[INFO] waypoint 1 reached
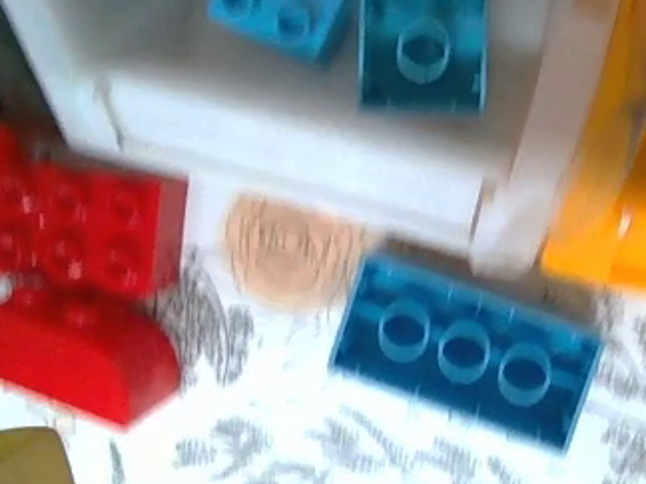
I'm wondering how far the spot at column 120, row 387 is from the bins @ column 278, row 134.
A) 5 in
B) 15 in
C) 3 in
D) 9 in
C) 3 in
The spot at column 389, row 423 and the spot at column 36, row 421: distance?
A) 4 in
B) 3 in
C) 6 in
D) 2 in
A) 4 in
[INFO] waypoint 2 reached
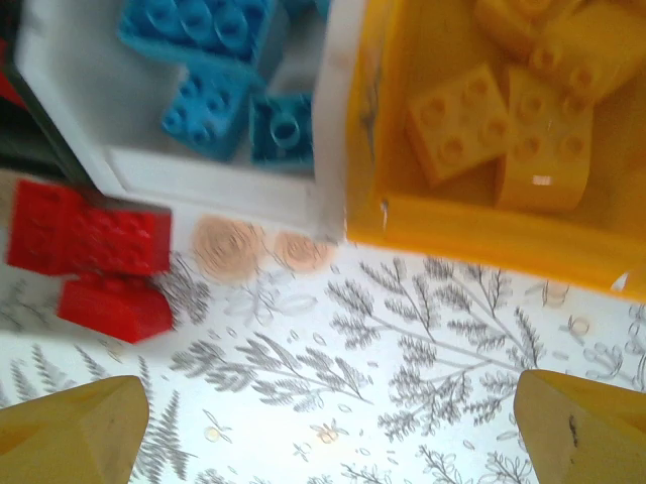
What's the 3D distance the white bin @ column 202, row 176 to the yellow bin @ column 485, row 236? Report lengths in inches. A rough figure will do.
5 in.
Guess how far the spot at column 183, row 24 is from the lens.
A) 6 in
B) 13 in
A) 6 in
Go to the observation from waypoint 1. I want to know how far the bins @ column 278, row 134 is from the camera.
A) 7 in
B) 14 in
A) 7 in
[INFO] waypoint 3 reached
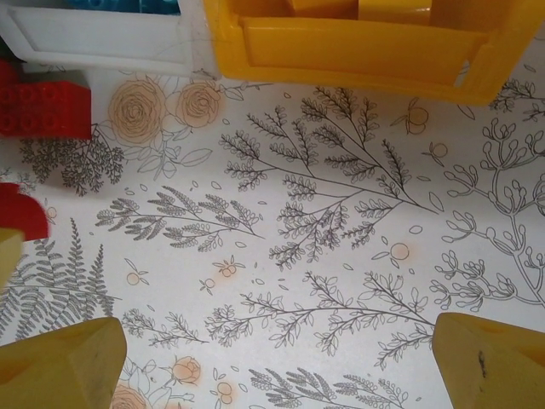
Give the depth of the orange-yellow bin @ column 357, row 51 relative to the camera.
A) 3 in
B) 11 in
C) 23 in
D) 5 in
D) 5 in
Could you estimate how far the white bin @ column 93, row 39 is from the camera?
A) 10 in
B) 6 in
B) 6 in
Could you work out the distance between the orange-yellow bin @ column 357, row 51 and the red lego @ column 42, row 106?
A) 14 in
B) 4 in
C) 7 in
C) 7 in
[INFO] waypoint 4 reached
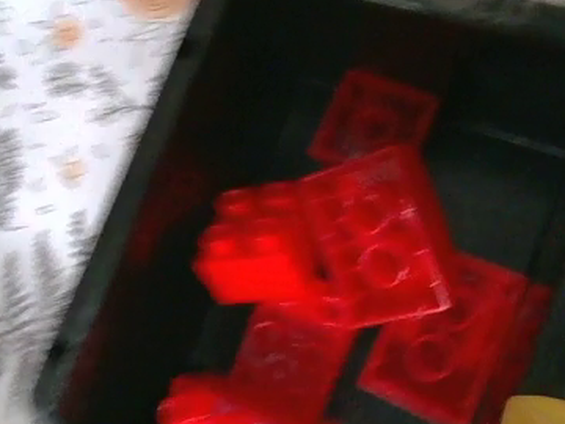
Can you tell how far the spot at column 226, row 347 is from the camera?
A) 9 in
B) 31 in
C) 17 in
A) 9 in
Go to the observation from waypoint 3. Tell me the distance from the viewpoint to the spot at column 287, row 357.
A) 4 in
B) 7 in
B) 7 in
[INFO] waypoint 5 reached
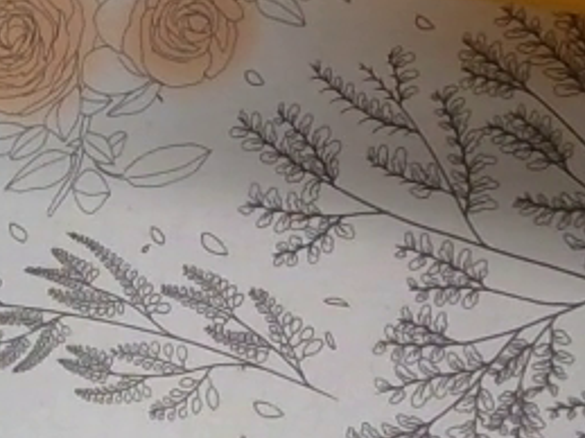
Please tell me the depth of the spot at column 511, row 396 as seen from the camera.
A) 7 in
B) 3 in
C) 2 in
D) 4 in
A) 7 in
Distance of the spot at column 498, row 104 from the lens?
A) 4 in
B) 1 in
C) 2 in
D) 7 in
D) 7 in
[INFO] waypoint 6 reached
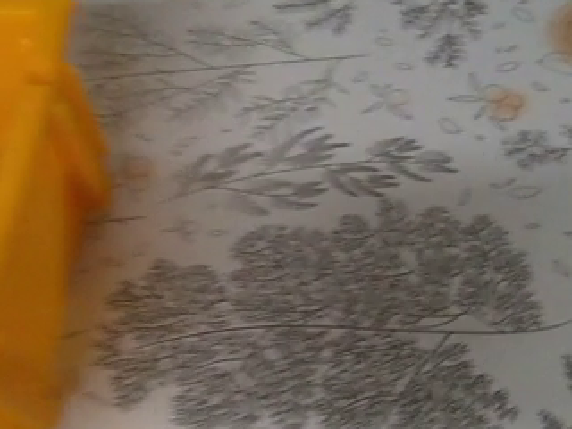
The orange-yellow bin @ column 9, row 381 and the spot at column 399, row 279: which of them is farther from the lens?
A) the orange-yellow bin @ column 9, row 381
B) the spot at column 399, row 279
B) the spot at column 399, row 279
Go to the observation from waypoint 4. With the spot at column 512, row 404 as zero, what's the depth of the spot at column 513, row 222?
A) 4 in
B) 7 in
A) 4 in
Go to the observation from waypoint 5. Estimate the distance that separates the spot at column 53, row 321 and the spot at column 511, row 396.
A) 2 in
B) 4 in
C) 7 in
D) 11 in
B) 4 in
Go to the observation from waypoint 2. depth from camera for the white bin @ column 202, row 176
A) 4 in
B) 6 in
B) 6 in
